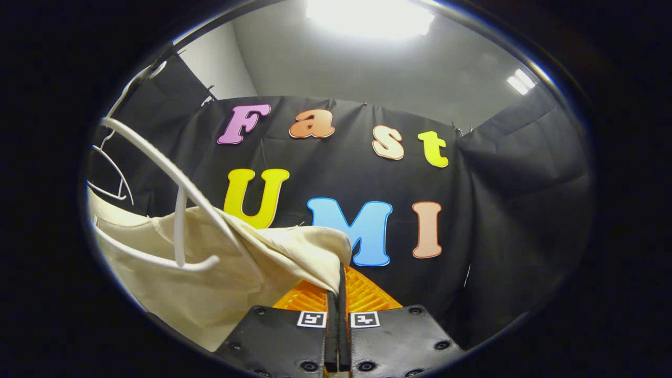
Less than 0.4 metres from the camera: is that where the spot at pixel column 278, row 156 is?
Options: Yes | No
Answer:
No
Less than 0.9 metres from the camera: is that where the spot at pixel column 302, row 79 is?
Options: Yes | No
Answer:
No
Less than 1 metre from the camera: is that where the spot at pixel column 330, row 174 is?
Options: No | Yes
Answer:
Yes
